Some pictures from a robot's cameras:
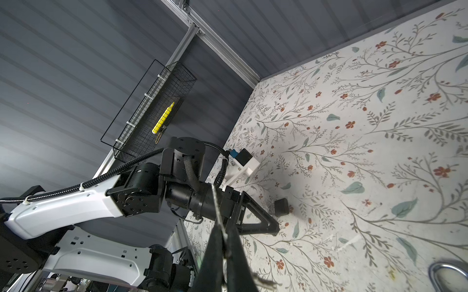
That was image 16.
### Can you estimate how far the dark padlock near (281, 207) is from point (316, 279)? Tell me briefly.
Best guess: 4.8 inches.

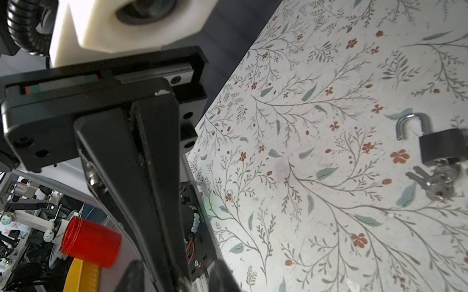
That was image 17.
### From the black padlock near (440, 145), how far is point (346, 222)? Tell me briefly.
Around 4.6 inches.

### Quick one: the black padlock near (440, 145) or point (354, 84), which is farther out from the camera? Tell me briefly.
It would be point (354, 84).

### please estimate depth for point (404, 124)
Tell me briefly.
Its depth is about 13.8 inches.

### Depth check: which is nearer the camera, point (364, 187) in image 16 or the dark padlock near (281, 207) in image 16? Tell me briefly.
Should be point (364, 187) in image 16.

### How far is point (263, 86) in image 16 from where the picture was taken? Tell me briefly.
Estimated at 29.3 inches.

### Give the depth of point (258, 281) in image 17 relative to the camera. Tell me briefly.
15.8 inches or so.

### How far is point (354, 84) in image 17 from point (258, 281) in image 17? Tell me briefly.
About 11.6 inches.

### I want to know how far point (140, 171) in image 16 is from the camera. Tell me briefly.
11.5 inches or so.

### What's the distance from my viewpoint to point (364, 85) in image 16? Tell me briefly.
It's 13.5 inches away.

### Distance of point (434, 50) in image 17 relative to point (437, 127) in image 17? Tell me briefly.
Roughly 3.8 inches in a straight line.

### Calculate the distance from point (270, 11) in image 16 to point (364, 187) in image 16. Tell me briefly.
Approximately 21.2 inches.

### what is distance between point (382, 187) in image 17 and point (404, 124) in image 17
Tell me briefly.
Around 2.9 inches, point to point.

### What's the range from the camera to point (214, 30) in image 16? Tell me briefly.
About 28.8 inches from the camera.

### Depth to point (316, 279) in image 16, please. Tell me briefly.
The depth is 9.8 inches.

